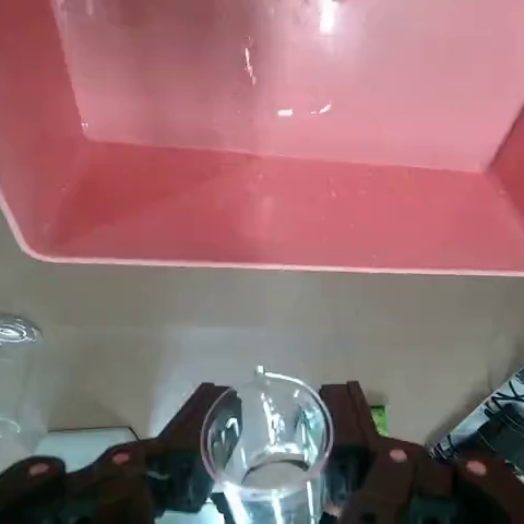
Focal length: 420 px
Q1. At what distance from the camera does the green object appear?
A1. 703 millimeters

